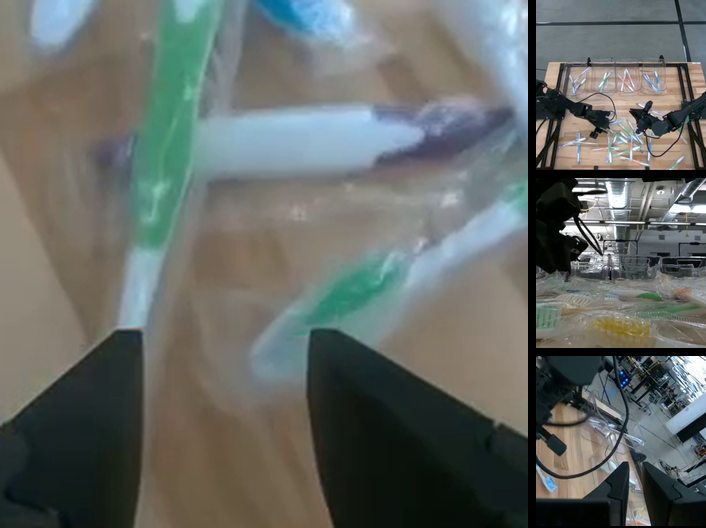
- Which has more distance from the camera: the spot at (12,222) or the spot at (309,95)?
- The spot at (309,95).
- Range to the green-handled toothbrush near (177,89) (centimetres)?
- 15.4 centimeters.
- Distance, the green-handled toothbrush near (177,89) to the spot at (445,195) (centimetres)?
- 6.5 centimeters.
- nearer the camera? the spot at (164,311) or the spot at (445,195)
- The spot at (164,311).
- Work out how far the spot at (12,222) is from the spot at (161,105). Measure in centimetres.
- 4.0 centimeters.
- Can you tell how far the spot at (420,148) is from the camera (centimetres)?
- 16.9 centimeters.
